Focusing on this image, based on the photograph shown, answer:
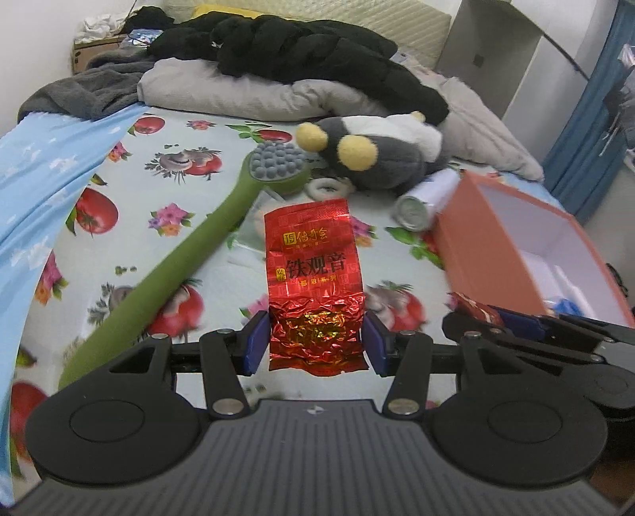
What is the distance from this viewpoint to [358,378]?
0.265 metres

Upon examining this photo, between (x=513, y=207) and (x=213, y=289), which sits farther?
(x=513, y=207)

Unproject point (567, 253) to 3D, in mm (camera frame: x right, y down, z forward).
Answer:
(494, 9, 432)

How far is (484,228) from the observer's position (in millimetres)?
327

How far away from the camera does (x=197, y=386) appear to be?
219mm

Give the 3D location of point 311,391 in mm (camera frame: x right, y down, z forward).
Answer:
(-5, 127, 246)

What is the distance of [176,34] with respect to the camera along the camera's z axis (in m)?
0.649

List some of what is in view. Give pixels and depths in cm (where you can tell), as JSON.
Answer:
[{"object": "red foil tea packet", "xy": [313, 270], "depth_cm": 16.9}, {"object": "green massage brush", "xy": [206, 242], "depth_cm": 31.0}, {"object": "fruit-and-flower printed sheet", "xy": [166, 167], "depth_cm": 40.6}, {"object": "plain blue cloth", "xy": [43, 167]}, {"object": "grey stuffed toy", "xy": [377, 155], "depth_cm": 39.1}]

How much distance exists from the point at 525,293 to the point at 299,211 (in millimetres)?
242

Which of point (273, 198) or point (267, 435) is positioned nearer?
point (267, 435)

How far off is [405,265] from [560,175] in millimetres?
2472

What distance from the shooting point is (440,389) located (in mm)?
268

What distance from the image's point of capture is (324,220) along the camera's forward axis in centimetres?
17.6

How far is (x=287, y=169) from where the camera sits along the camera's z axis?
15.99 inches

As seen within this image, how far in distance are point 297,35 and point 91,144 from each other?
1.767ft

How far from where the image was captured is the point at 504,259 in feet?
0.937

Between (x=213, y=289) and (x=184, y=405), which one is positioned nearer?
(x=184, y=405)

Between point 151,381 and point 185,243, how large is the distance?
0.834 ft
